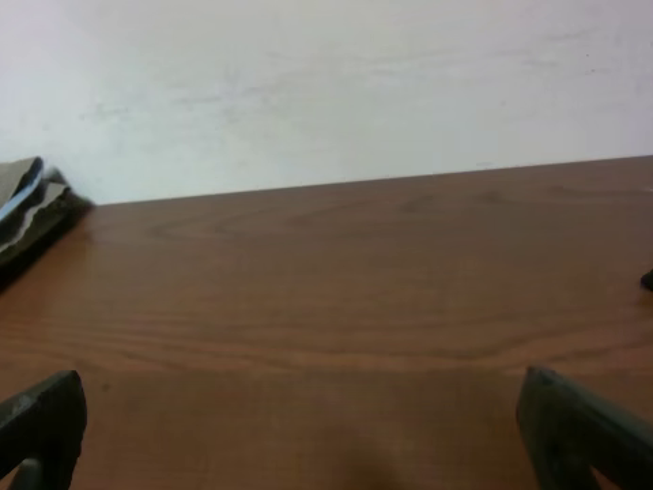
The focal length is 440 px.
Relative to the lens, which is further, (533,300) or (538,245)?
(538,245)

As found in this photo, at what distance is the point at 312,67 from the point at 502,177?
0.275 metres

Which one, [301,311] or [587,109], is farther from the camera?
[587,109]

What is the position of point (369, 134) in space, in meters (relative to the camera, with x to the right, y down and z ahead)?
(0.055, -0.146, 0.584)

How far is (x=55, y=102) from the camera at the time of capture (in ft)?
2.003

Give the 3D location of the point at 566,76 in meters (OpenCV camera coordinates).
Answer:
(0.277, -0.194, 0.525)

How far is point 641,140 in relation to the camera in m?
0.552

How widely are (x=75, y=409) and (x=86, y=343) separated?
351 mm

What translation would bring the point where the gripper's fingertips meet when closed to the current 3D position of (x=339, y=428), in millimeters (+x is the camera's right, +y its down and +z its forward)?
(14, 84, 192)

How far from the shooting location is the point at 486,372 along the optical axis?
1.017ft

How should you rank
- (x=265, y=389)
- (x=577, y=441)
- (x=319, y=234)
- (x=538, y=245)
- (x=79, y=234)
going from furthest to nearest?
(x=79, y=234) → (x=319, y=234) → (x=538, y=245) → (x=265, y=389) → (x=577, y=441)

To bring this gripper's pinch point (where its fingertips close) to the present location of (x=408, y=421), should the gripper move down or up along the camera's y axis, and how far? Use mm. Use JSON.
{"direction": "down", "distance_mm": 78}

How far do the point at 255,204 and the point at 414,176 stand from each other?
8.65 inches

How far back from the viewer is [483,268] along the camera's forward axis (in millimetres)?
411

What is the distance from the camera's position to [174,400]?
32.2cm

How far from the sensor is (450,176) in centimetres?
59.1

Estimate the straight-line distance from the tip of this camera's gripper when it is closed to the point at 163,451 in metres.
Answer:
0.240

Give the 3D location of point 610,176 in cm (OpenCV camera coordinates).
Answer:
(32.6, -7.9, 52.8)

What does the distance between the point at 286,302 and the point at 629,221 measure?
340 mm

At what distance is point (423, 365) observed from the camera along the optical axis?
12.71 inches

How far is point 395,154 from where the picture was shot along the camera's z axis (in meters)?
0.595

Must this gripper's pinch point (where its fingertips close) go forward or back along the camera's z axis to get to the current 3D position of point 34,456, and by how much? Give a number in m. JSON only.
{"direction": "back", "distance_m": 0.017}

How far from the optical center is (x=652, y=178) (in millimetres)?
508

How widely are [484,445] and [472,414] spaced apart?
0.022 metres

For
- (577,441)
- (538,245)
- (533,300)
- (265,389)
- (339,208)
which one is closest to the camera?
(577,441)

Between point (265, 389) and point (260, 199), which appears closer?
point (265, 389)

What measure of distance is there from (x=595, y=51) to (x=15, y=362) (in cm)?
67.8
